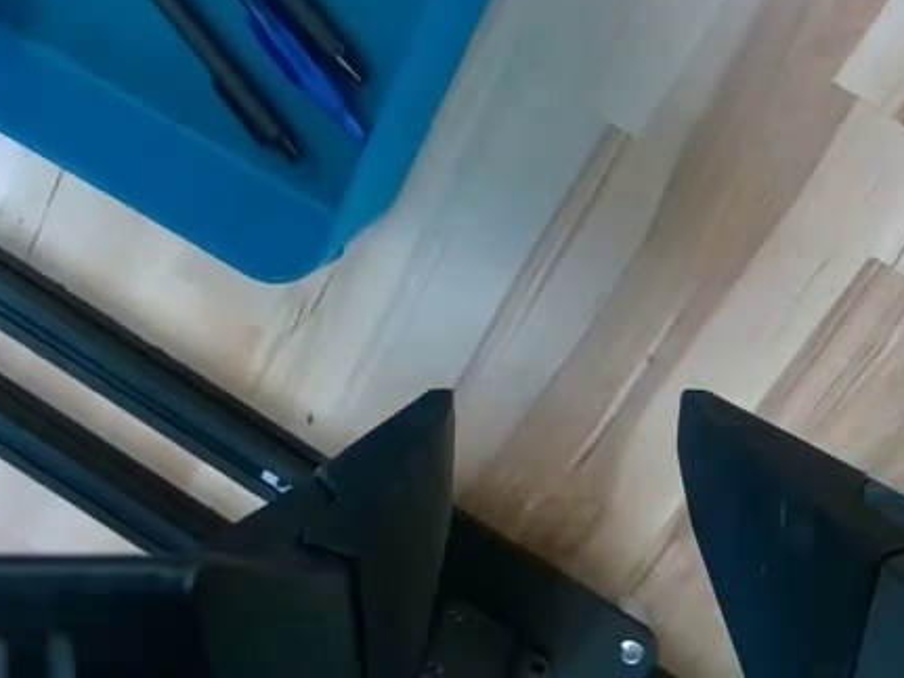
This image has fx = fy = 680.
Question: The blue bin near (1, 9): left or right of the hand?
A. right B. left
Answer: B

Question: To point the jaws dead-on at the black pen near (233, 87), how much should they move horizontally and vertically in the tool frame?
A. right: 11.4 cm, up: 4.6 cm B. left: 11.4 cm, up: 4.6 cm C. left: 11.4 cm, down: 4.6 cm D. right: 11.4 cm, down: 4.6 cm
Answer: B

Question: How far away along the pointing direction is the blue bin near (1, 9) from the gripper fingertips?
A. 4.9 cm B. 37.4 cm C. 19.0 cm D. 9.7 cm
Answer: C

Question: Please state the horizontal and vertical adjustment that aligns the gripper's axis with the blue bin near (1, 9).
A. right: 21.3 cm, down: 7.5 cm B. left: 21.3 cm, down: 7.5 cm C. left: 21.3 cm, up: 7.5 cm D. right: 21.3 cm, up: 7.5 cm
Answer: C

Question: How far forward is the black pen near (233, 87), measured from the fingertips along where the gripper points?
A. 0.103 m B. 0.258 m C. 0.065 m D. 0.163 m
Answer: D

